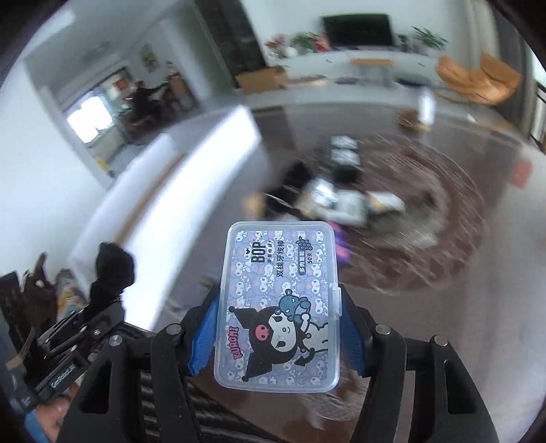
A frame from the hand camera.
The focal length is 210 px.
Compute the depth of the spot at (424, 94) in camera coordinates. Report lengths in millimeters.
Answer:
293 millimeters.
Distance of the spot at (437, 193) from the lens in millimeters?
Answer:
248 millimeters.
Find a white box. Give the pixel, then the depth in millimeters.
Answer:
(191, 177), 328 millimeters
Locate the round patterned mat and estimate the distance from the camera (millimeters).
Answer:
(427, 239), 219 millimeters
